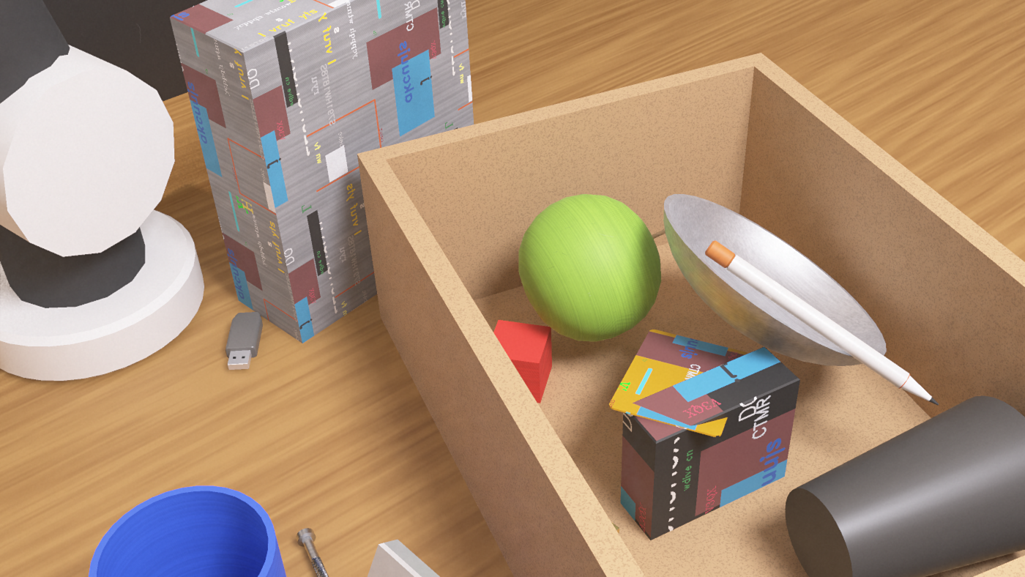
how far away is the box at (x=703, y=464) from the camera in this shot
0.568 meters.

What's the camera's distance to the pen at (x=815, y=320)?
0.561 meters.

I'm trying to tell which is farther from the camera, the plug at (x=243, y=340) or the point at (x=795, y=570).
The plug at (x=243, y=340).

From where this photo was taken, how far away is the point at (x=163, y=353)?
0.711 meters.

